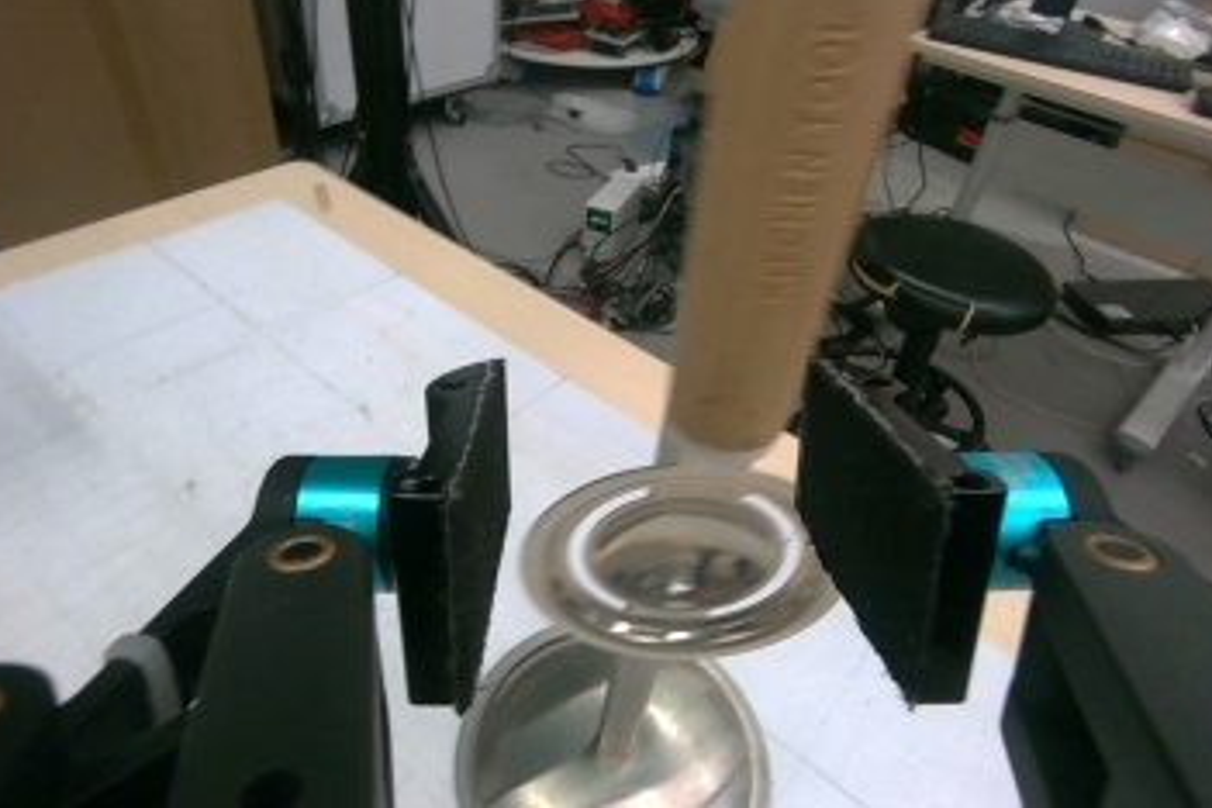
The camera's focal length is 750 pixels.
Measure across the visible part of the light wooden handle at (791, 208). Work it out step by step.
Real size: about 2.3 cm
Edges: (698, 184), (855, 225)
Size in pixels = sqrt((855 - 698)^2 + (225 - 184)^2) = 162 px
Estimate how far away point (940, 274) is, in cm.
110.4
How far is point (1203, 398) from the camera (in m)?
1.688
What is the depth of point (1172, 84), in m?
1.246
